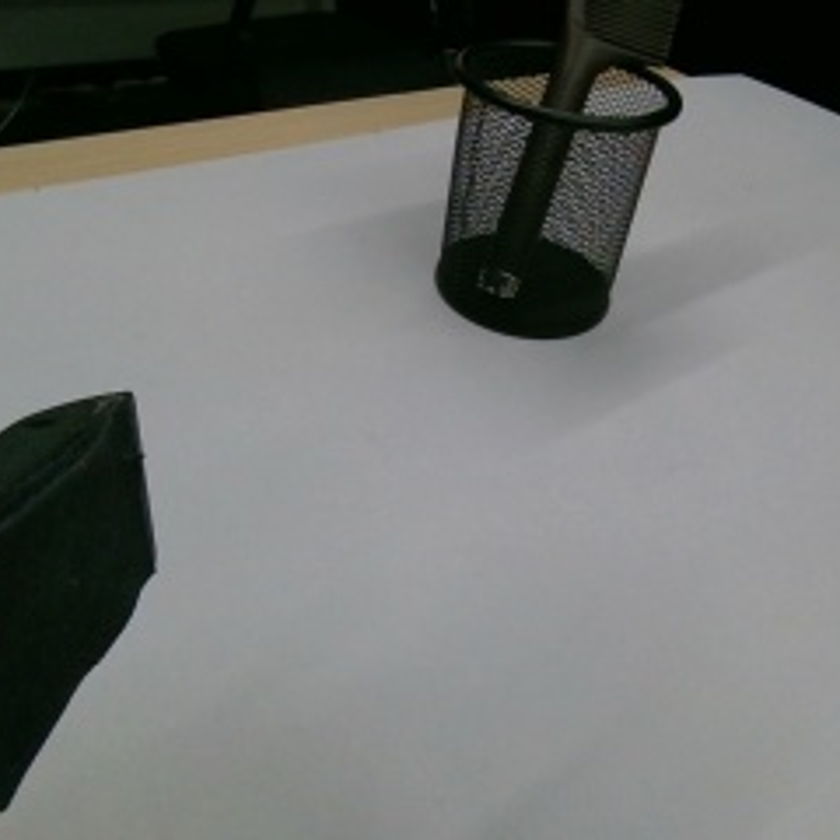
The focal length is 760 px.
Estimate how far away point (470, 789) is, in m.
0.188
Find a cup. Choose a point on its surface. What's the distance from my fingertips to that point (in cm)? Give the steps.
Where the fingertips would meet: pixel (536, 433), depth ≈ 11.2 cm
Cup: pixel (554, 194), depth ≈ 29.0 cm
Forward = object depth − fingertip depth = 29.0 − 11.2 = 17.8 cm
Right of the fingertips ≈ 2.3 cm
Down from the fingertips ≈ -8.8 cm
Straight-line distance = √(forward² + right² + down²) = √(17.8² + 2.3² + (-8.8)²) = 20.0 cm
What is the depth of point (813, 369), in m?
0.348
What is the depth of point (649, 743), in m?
0.203
